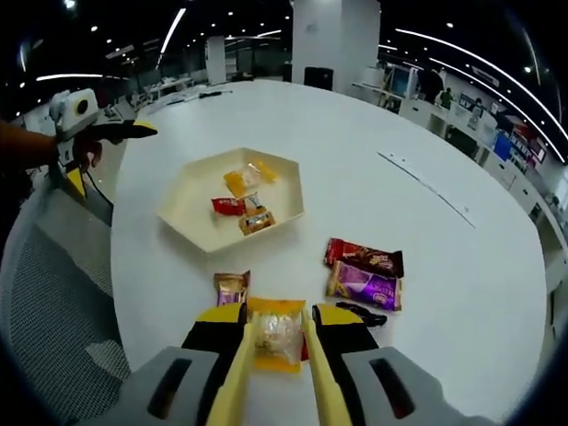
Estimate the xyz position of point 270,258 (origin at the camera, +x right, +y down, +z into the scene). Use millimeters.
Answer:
(-16, 51, 217)

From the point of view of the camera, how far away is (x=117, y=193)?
1.002ft

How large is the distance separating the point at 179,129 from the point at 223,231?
512 millimetres

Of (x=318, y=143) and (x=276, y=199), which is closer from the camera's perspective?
(x=276, y=199)

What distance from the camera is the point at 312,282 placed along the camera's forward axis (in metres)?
0.195

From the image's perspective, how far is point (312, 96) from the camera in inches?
35.65

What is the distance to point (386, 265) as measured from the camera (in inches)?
7.68

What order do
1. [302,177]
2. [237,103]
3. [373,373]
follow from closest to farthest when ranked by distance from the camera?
[373,373] → [302,177] → [237,103]

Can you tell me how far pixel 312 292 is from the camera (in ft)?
0.612

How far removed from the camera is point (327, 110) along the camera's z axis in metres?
0.681

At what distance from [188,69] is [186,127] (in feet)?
18.375

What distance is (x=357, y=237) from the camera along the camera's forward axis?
24.0 cm

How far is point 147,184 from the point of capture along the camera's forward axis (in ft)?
1.057

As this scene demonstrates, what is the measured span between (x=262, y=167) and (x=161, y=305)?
0.253 meters

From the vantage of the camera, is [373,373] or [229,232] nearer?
[373,373]

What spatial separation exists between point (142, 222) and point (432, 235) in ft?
1.512

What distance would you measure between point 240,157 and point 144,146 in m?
0.392

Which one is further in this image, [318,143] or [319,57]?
[319,57]

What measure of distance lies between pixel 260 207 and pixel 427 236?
259 mm

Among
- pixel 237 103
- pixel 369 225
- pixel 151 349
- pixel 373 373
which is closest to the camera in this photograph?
pixel 373 373

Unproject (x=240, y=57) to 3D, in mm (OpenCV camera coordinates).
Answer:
(-1224, -4535, 4216)

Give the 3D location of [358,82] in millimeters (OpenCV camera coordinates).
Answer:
(1017, -1792, 2080)

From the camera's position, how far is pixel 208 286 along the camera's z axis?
0.614 ft
